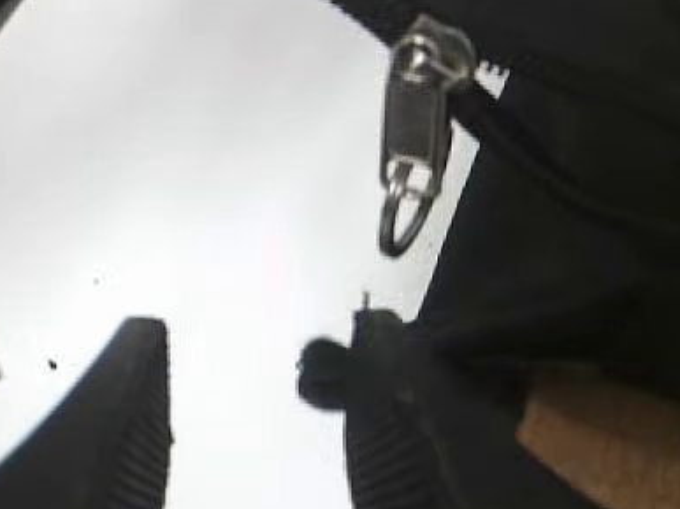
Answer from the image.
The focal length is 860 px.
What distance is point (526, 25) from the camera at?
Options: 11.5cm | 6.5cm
11.5cm
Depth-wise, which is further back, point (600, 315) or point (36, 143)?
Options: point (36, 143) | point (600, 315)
point (36, 143)
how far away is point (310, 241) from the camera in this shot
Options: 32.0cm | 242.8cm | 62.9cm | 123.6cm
32.0cm
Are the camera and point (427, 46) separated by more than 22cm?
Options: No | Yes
No
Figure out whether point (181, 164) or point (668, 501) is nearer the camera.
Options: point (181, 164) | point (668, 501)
point (668, 501)
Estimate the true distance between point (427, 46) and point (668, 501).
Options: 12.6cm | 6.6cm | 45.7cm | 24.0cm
6.6cm
